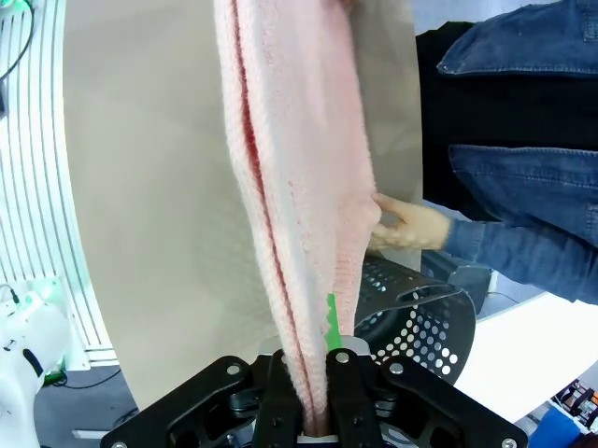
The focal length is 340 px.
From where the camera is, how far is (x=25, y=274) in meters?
0.561

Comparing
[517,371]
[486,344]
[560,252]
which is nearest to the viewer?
[560,252]

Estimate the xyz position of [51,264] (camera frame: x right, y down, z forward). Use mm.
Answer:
(-526, 75, 576)

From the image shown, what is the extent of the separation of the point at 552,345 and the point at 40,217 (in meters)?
1.514

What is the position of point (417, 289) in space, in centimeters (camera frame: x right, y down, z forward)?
(13.9, 7.2, 37.9)

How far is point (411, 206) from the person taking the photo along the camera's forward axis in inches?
18.89

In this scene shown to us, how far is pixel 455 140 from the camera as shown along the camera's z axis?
49.9 centimetres

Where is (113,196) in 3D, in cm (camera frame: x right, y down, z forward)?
(-28.5, -5.0, 46.0)

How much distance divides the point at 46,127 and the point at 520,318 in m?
1.239

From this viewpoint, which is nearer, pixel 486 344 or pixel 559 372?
pixel 486 344

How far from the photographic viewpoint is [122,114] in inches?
17.14

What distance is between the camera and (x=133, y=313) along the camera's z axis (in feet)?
1.671

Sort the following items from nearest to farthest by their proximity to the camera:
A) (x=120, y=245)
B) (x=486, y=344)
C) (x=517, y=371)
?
(x=120, y=245), (x=486, y=344), (x=517, y=371)

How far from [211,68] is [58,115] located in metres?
0.350

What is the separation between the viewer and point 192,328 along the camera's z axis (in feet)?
1.780

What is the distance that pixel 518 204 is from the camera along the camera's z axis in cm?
43.2

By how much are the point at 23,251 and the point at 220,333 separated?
0.477 metres

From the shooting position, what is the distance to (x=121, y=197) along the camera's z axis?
0.464 m

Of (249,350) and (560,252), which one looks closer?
(560,252)

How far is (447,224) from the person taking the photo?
47.3cm

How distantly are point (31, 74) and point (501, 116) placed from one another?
0.850 meters

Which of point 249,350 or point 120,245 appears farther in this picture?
point 249,350

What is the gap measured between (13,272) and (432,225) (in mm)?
842
